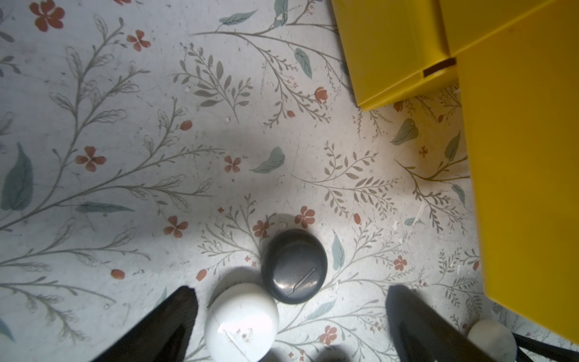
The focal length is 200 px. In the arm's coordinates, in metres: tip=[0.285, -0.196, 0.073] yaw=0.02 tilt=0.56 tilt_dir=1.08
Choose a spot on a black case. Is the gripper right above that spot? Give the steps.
Black case: at (295, 266)
Spot straight below the gripper: (270, 262)
Gap right in the image: about 0.017 m
Gap up in the image: about -0.003 m
Image right, in the arm's axes = (cos(yaw), sin(yaw)) = (cos(0.02), sin(0.02)) = (1.000, 0.020)
Image up, in the arm's axes = (-sin(yaw), cos(yaw)) = (-0.020, 1.000)
Move = gap right * image right + gap up * image up = 0.017 * (1.000, 0.020) + (-0.003) * (-0.020, 1.000) = (0.017, -0.003) m
Goal = tip + move = (0.285, -0.196) + (0.017, -0.003) = (0.302, -0.199) m
Length of the move = sqrt(0.017^2 + (-0.003)^2) = 0.017 m
Lined up (within 0.02 m)? 0.017 < 0.02, so yes
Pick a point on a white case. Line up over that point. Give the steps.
White case: at (240, 323)
Spot straight below the gripper: (270, 262)
Gap right in the image: about -0.019 m
Gap up in the image: about -0.034 m
Image right, in the arm's axes = (cos(yaw), sin(yaw)) = (cos(0.02), sin(0.02)) = (1.000, 0.020)
Image up, in the arm's axes = (-sin(yaw), cos(yaw)) = (-0.020, 1.000)
Move = gap right * image right + gap up * image up = -0.019 * (1.000, 0.020) + (-0.034) * (-0.020, 1.000) = (-0.018, -0.034) m
Goal = tip + move = (0.285, -0.196) + (-0.018, -0.034) = (0.267, -0.230) m
Length of the move = sqrt((-0.018)^2 + (-0.034)^2) = 0.038 m
Already lined up (within 0.02 m)? 0.038 >= 0.02, so no
